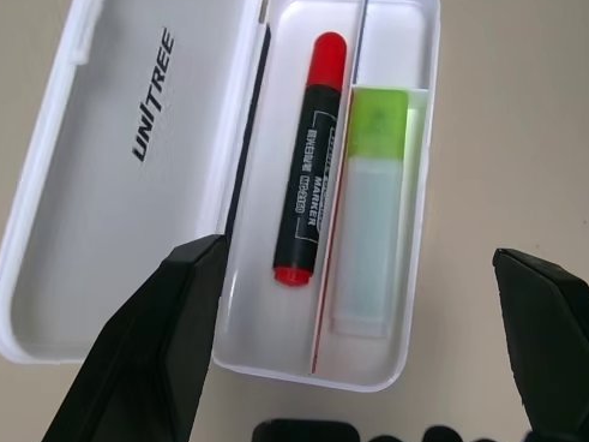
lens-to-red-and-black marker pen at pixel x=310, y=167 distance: 8.4 inches
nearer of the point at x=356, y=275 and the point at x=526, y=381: The point at x=526, y=381
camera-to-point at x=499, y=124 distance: 8.6 inches
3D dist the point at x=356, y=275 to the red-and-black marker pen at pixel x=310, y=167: 2.1 inches
